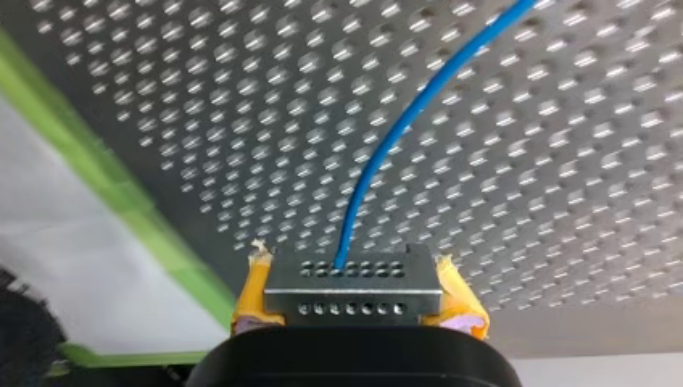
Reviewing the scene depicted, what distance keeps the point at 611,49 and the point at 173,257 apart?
0.331 m

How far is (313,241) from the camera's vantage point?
339 millimetres

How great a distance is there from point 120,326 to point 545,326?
42.4cm

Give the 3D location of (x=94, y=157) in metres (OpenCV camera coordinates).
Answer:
(-0.169, -0.034, 0.331)

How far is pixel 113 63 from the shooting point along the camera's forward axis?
0.272m

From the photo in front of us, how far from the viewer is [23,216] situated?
1.395ft

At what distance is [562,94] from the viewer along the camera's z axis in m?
0.225

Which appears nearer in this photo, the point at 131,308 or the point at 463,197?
the point at 463,197

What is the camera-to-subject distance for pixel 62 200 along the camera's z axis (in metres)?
0.382

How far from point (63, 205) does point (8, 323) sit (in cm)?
25.8

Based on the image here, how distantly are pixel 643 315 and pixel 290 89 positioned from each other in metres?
0.264

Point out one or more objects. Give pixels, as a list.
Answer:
- blue cable (403, 128)

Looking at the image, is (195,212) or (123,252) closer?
(195,212)

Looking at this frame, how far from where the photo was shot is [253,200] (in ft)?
1.062

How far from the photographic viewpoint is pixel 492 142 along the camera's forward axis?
25.1 cm

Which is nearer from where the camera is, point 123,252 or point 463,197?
point 463,197

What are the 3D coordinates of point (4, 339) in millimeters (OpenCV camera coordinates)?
(-375, 146, 536)

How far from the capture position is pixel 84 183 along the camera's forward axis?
35.4 cm
